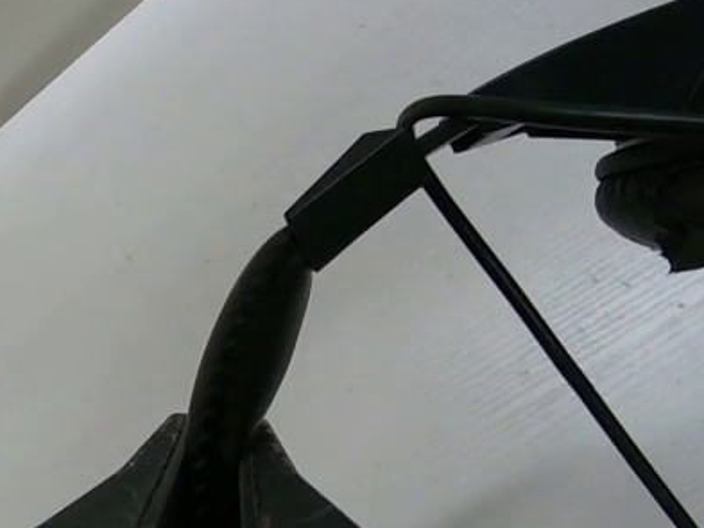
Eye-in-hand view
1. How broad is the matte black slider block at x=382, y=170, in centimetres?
1.3 centimetres
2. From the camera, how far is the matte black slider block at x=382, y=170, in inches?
4.7 inches
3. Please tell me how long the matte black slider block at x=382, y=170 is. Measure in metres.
0.026 metres
